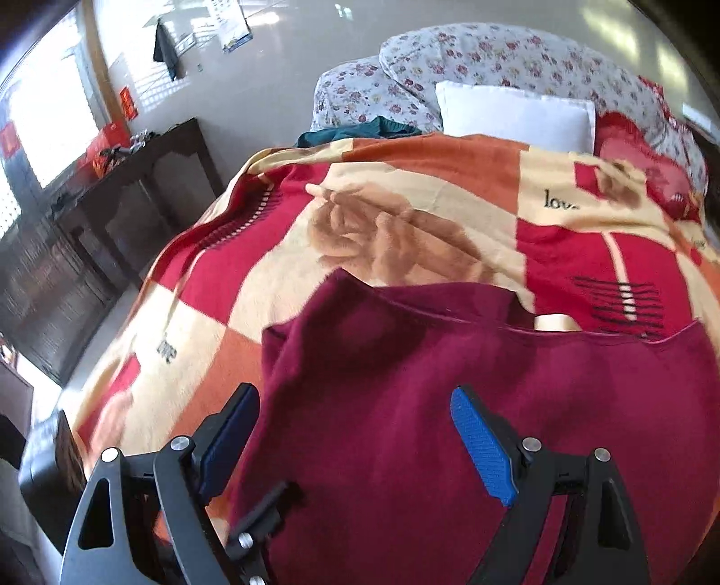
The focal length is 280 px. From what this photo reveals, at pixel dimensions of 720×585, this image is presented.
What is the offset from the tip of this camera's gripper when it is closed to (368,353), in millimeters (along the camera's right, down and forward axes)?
(7, -11, 32)

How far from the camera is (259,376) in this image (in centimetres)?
21.0

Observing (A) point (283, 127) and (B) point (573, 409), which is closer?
(B) point (573, 409)

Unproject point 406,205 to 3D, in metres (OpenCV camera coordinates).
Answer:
(0.053, -0.107, 0.266)

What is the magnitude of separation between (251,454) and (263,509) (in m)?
0.04

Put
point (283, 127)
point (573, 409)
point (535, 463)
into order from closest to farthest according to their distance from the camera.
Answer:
point (535, 463) < point (573, 409) < point (283, 127)

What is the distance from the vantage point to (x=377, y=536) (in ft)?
0.40

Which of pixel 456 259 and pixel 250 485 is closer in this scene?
pixel 250 485

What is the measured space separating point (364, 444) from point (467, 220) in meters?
0.23

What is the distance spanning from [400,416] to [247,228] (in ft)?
0.98

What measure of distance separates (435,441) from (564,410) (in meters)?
0.08

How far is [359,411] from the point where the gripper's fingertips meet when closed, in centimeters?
3.9

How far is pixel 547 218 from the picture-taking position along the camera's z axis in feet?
0.86

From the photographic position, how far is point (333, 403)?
6.26 inches

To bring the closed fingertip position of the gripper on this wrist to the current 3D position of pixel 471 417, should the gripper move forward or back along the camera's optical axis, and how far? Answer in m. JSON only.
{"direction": "back", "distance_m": 0.039}

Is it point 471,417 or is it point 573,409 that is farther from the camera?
point 573,409

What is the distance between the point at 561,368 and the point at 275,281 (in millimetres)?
230

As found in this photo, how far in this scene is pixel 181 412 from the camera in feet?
0.67

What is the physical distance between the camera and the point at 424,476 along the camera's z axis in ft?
0.43

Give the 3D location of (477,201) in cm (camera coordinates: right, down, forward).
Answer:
(14.4, -12.7, 28.4)

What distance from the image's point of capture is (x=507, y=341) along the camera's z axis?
0.15 meters

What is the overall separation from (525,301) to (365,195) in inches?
7.51

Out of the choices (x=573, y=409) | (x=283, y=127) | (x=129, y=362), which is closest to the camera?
(x=573, y=409)

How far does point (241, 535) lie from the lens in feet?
0.31

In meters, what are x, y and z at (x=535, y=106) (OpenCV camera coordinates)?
(0.404, -0.456, 0.388)

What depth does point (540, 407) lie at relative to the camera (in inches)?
5.11

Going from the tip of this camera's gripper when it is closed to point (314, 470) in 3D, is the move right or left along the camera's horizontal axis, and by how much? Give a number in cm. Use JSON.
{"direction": "left", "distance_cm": 2.5}
